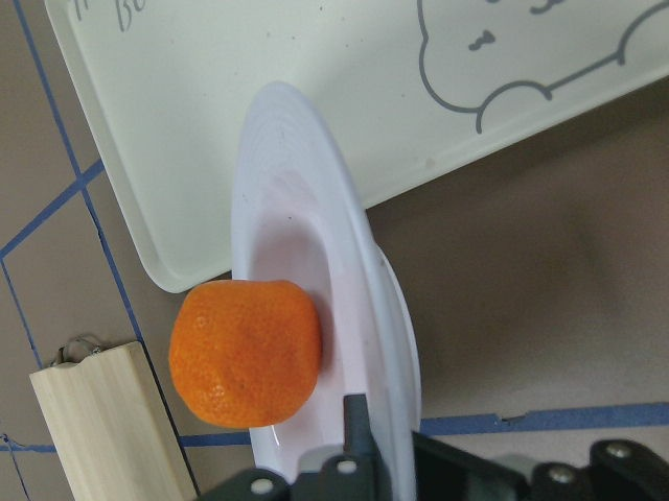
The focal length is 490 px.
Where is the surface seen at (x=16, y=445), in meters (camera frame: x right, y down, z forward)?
(-0.461, 0.280, 0.693)

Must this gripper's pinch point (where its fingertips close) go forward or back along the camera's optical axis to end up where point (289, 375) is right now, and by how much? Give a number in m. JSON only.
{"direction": "forward", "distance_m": 0.034}

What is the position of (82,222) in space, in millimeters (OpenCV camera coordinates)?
(-225, -25, 430)

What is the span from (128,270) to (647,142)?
1.210 feet

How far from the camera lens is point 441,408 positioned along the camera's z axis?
247 millimetres

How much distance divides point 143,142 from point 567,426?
1.028 feet

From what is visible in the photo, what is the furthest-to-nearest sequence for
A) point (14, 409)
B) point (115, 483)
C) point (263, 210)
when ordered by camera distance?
1. point (14, 409)
2. point (115, 483)
3. point (263, 210)

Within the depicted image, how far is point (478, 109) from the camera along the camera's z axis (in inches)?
8.05

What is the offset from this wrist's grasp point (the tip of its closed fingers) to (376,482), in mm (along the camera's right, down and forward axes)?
(-2, -2, -45)

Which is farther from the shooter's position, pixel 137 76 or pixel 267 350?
pixel 137 76

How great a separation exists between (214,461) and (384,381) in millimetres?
317

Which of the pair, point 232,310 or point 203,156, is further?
point 203,156

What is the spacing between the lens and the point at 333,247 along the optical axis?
16.1cm

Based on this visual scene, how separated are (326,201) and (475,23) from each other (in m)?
0.106

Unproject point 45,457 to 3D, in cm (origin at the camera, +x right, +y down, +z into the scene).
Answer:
(-38.3, 27.3, 63.6)

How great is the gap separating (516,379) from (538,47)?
0.463ft

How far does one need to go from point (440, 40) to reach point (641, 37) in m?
0.075

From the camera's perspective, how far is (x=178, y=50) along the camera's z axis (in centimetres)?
30.3

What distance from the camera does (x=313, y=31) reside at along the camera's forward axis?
243mm

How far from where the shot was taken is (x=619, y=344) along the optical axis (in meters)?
0.195

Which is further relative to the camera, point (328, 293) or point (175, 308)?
point (175, 308)

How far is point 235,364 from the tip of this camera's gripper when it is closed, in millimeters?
57

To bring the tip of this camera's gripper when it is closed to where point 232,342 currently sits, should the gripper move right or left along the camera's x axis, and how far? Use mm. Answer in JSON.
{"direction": "left", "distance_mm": 51}

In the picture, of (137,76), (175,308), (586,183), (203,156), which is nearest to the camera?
(586,183)

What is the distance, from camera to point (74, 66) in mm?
364

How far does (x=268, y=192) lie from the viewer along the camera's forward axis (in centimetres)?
22.2

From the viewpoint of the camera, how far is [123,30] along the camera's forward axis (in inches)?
12.99
